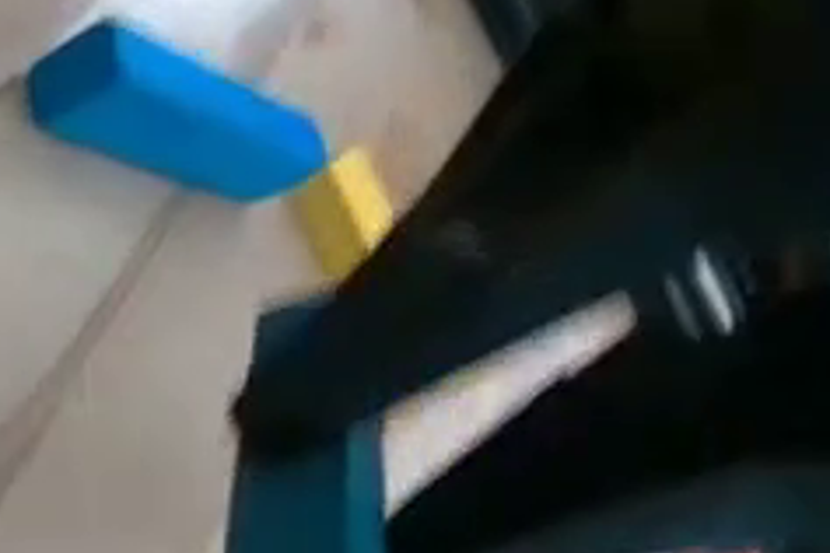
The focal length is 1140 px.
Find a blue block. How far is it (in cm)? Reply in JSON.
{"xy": [131, 99], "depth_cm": 22.9}
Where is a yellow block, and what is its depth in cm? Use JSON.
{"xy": [341, 204], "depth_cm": 31.3}
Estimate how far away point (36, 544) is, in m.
0.204
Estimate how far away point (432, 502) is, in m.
0.158
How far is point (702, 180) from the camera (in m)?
0.124
